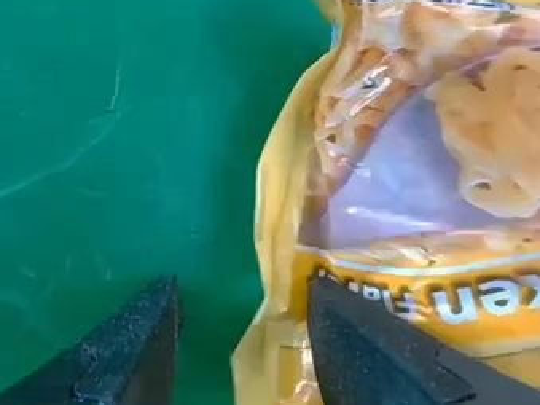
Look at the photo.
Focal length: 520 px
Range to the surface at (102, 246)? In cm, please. around 9.7 centimetres
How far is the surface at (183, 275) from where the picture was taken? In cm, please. around 10.1 centimetres
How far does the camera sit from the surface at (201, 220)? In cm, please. around 10.3 centimetres
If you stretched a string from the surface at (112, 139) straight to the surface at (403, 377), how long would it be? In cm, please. around 6.7 centimetres
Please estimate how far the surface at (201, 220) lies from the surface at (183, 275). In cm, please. around 1.1 centimetres
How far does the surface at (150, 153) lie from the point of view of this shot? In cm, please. around 10.1 centimetres
